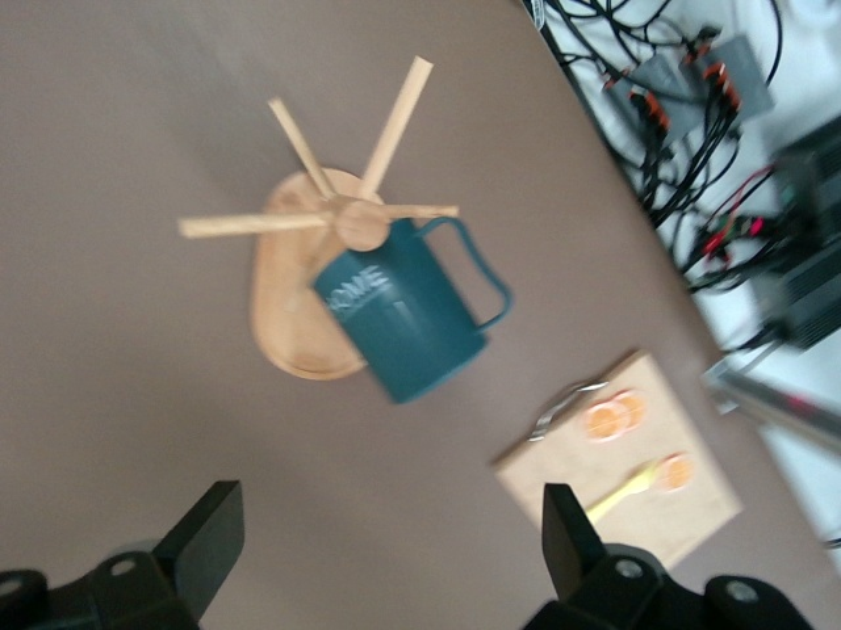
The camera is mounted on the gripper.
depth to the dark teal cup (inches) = 12
